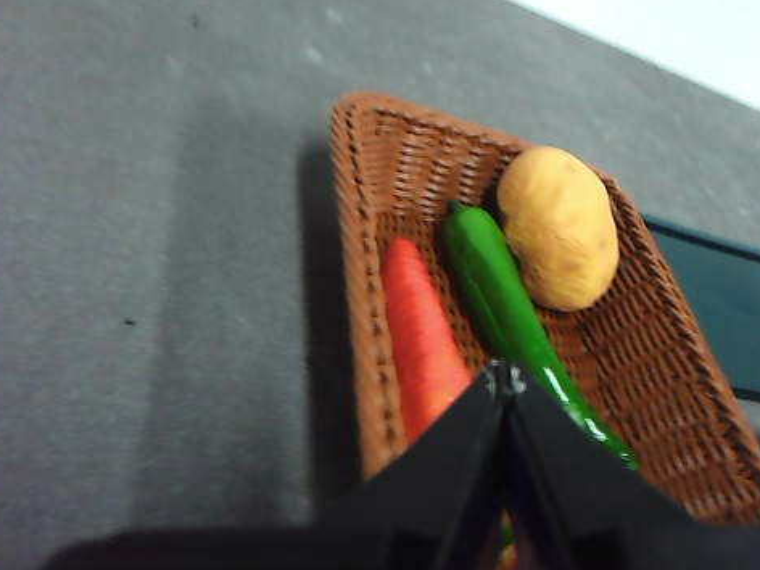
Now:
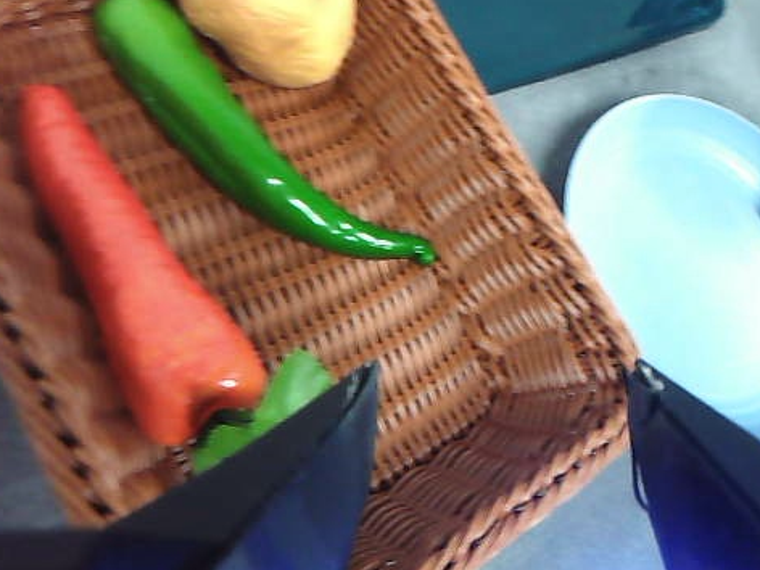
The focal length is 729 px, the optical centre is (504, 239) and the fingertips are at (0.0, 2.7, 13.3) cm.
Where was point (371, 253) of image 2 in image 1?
[590, 436]
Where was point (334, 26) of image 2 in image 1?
[603, 268]
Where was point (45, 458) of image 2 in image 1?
[370, 412]
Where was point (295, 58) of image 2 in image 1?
[571, 280]
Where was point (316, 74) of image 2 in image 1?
[580, 298]
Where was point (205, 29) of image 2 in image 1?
[515, 247]
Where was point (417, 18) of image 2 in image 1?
[663, 284]
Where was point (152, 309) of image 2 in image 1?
[443, 372]
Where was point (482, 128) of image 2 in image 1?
[703, 367]
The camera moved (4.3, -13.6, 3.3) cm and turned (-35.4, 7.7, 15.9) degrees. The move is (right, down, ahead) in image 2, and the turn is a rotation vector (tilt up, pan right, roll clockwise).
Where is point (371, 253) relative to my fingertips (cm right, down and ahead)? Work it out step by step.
Match in image 1: (590, 436)
Lens distortion: small
Without the rotation = (590, 436) rotated by (35.4, -7.7, -15.9) degrees = (477, -43)
Disparity in y = -43 - 253 = -296 px
Pixels from centre = -43 - 239 = -282 px
Depth = (focal length * move down - pixels from centre * move ahead) / disparity = (729 * (-13.6) - (-282) * 3.3) / (-296) = (-9914.4 - (-930.6)) / (-296) = -8983.8 / (-296) = 30.4 cm
Right of the camera = (x - centre x) * depth / focal length = (371 - 504) * 30.4 / 729 = -5.5 cm
Down from the camera = (y - centre y) * depth / focal length = (253 - 239) * 30.4 / 729 = 0.6 cm
From the fingertips = (right, down, depth) - fingertips = (-5.5, 0.6, 30.4) - (0.0, 2.7, 13.3) = (-5.5, -2.1, 17.1) cm
If I closed now, would that point be between the fingertips? no
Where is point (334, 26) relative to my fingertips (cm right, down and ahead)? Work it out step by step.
Match in image 1: (603, 268)
Lens distortion: small
Without the rotation = (603, 268) rotated by (35.4, -7.7, -15.9) degrees = (445, -250)
Disparity in y = -250 - 26 = -276 px
Pixels from centre = -250 - 239 = -489 px
Depth = (focal length * move down - pixels from centre * move ahead) / disparity = (729 * (-13.6) - (-489) * 3.3) / (-276) = (-9914.4 - (-1613.7)) / (-276) = -8300.7 / (-276) = 30.1 cm
Right of the camera = (x - centre x) * depth / focal length = (334 - 504) * 30.1 / 729 = -7.0 cm
Down from the camera = (y - centre y) * depth / focal length = (26 - 239) * 30.1 / 729 = -8.8 cm
From the fingertips = (right, down, depth) - fingertips = (-7.0, -8.8, 30.1) - (0.0, 2.7, 13.3) = (-7.0, -11.5, 16.8) cm
If I closed now, would that point be between the fingertips? no
